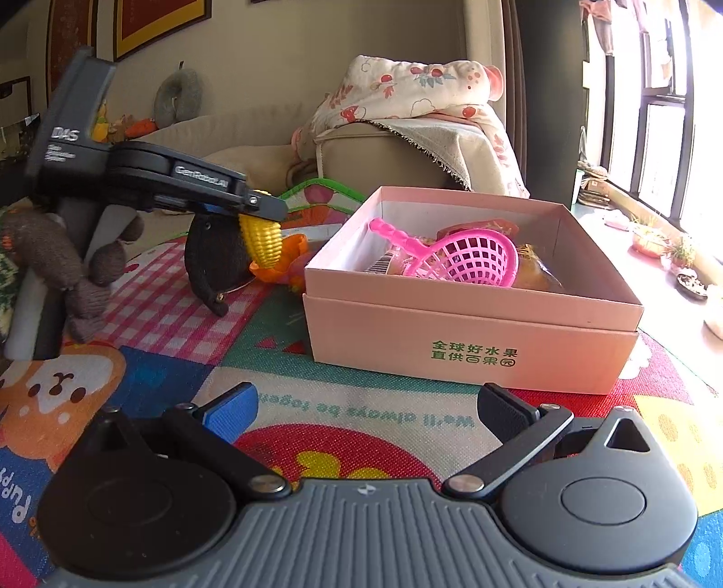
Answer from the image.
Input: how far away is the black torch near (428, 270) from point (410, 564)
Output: I'd need a view that shows the black torch, and this one doesn't.
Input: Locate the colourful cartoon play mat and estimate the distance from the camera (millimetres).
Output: (343, 415), 182 mm
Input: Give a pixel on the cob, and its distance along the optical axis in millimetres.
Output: (265, 244), 247 mm
